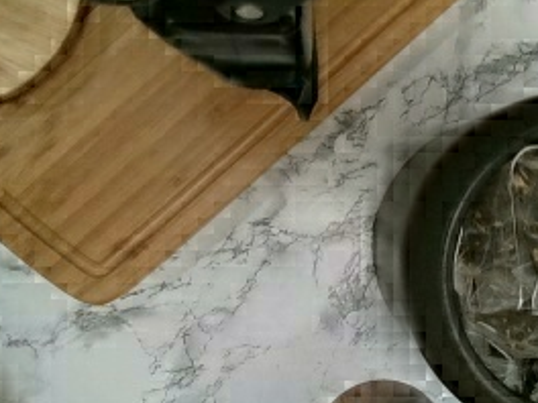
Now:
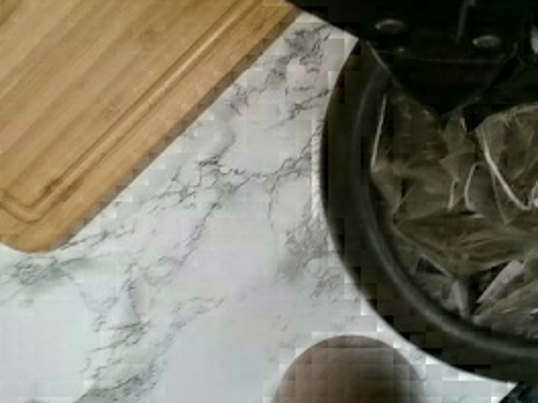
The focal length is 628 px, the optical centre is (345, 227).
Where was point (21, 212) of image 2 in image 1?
[89, 267]
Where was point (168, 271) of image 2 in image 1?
[220, 320]
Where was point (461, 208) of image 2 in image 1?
[526, 307]
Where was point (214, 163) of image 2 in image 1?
[266, 224]
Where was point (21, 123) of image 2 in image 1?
[92, 185]
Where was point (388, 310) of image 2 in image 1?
[458, 386]
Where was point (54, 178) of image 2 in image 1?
[122, 238]
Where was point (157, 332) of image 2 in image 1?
[209, 375]
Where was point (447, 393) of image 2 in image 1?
out of view
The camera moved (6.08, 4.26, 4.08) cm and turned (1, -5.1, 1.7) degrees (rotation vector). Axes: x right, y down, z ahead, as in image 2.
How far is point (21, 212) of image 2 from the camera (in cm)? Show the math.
Same point in image 1: (89, 267)
Lens distortion: small
Corrected for the turn = (89, 267) rotated by (-1, 5.1, -1.7) degrees = (153, 283)
Shift in x = 153 − 21 = 132 px
Pixels from centre = 153 − 345 = -192 px
Depth = (focal length × move right − pixels from centre × move ahead) / shift = (628 × 6.08 − (-192) × 4.08) / 132 = (3818.24 − (-783.36)) / 132 = 4601.6 / 132 = 34.9 cm
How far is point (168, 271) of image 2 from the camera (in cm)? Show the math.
Same point in image 1: (220, 320)
Lens distortion: small
Corrected for the turn = (220, 320) rotated by (-1, 5.1, -1.7) degrees = (280, 333)
Shift in x = 280 − 168 = 112 px
Pixels from centre = 280 − 345 = -65 px
Depth = (focal length × move right − pixels from centre × move ahead) / shift = (628 × 6.08 − (-65) × 4.08) / 112 = (3818.24 − (-265.2)) / 112 = 4083.44 / 112 = 36.5 cm
